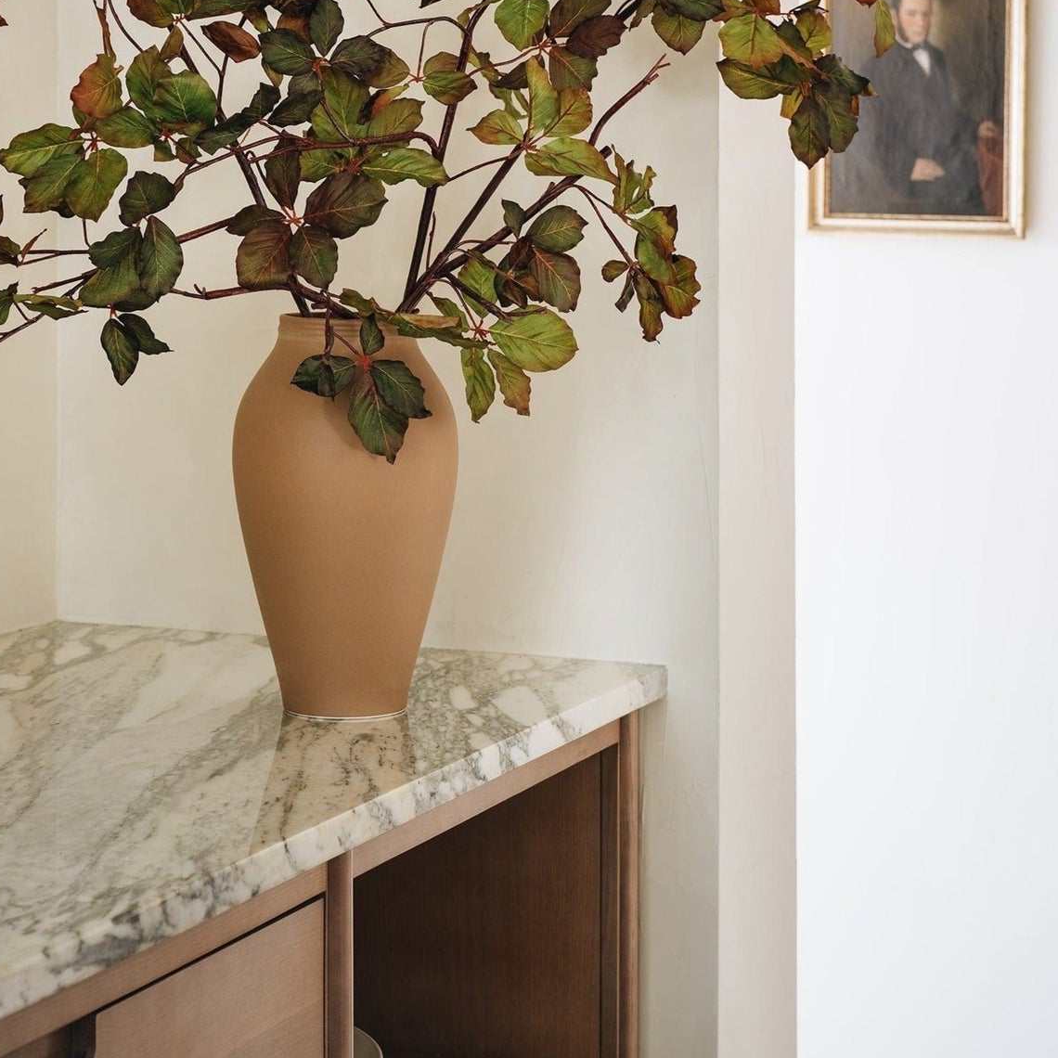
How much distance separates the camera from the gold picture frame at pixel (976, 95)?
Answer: 404.6 cm.
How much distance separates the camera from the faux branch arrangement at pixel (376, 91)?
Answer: 244.7 cm.
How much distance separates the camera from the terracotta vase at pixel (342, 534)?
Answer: 240.5 cm.
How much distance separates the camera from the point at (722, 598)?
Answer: 269.1 cm.
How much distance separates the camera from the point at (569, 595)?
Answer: 274.7 cm.
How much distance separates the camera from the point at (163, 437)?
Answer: 294.2 cm.
